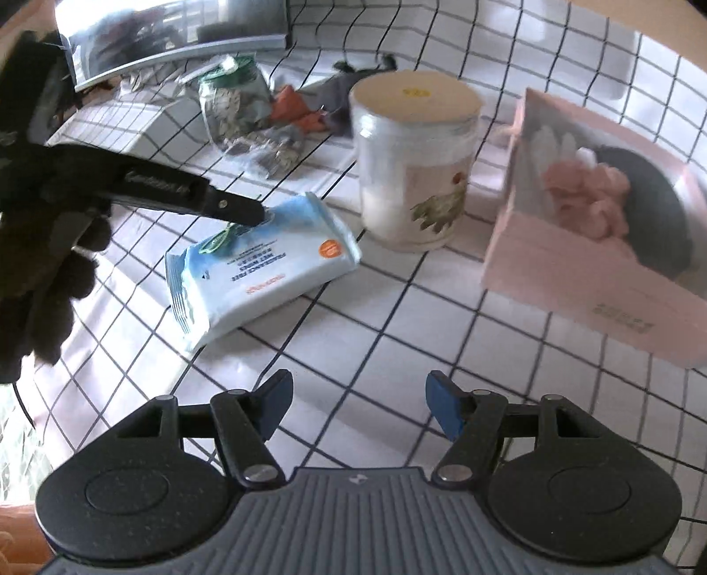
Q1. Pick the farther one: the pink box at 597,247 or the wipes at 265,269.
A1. wipes

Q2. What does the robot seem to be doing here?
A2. Handling a soft packet on a table.

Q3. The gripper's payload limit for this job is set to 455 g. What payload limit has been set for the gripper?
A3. The gripper's payload limit is set to 455 g.

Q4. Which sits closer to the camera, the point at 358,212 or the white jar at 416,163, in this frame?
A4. white jar at 416,163

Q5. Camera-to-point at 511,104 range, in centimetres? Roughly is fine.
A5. 27

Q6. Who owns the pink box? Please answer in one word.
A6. Unknown

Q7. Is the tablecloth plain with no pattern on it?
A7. No, it has a grid pattern.

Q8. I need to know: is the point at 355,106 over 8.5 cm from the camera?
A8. Yep

